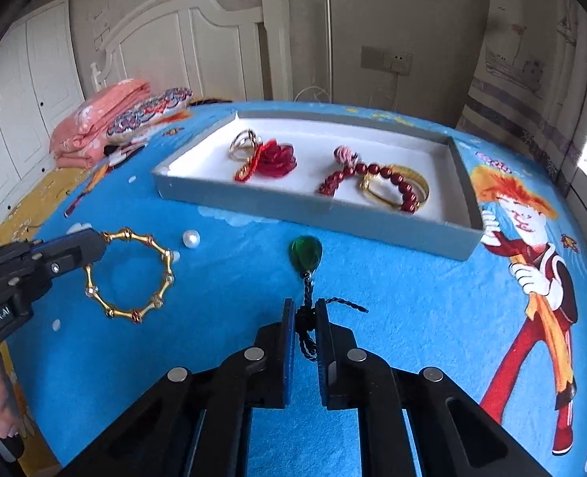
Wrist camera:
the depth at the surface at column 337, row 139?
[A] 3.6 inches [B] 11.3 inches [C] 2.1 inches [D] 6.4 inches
[B] 11.3 inches
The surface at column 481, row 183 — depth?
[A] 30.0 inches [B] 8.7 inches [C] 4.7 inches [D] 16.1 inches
[B] 8.7 inches
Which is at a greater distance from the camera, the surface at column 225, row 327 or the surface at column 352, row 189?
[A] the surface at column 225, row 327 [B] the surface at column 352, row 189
[B] the surface at column 352, row 189
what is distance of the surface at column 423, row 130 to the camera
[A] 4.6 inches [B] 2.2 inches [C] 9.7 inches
[C] 9.7 inches
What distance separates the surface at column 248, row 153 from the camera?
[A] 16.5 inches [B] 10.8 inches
[B] 10.8 inches
